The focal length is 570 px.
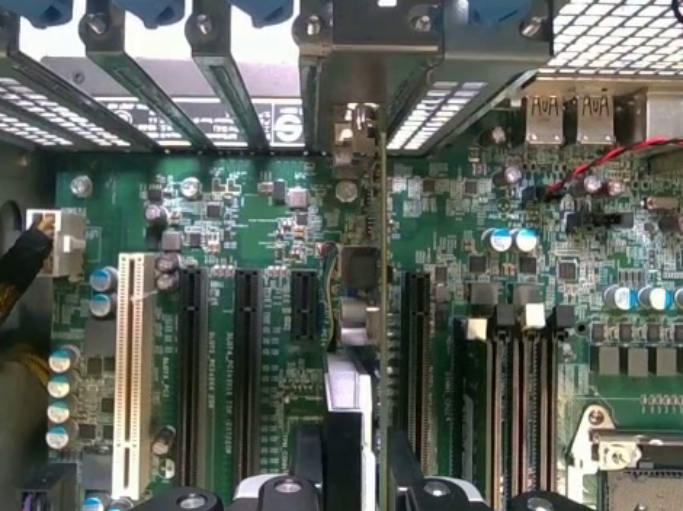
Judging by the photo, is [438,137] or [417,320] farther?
[417,320]

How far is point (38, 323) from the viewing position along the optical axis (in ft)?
0.672

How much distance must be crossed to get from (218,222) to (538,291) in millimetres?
123

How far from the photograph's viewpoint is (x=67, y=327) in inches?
8.27

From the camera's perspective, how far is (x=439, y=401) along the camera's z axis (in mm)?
218

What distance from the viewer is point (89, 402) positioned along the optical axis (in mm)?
209

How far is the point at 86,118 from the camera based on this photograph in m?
0.157

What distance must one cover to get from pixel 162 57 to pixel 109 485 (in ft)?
0.542

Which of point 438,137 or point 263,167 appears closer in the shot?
point 438,137

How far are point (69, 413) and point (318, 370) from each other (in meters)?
0.093

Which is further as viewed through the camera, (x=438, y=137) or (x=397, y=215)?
(x=397, y=215)

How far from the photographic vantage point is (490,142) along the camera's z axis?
0.212 metres

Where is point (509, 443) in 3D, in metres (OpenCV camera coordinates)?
(0.061, 0.069, 0.216)

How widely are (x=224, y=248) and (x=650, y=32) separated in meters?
0.150

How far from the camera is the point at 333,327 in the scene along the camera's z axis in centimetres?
21.0

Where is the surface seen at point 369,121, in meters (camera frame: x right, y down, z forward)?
(0.007, -0.036, 0.152)

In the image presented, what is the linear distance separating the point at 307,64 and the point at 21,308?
14.5 cm

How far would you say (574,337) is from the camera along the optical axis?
22.1 centimetres

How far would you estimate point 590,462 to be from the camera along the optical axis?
21.8cm

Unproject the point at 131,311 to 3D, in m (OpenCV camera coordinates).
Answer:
(-0.074, 0.020, 0.199)
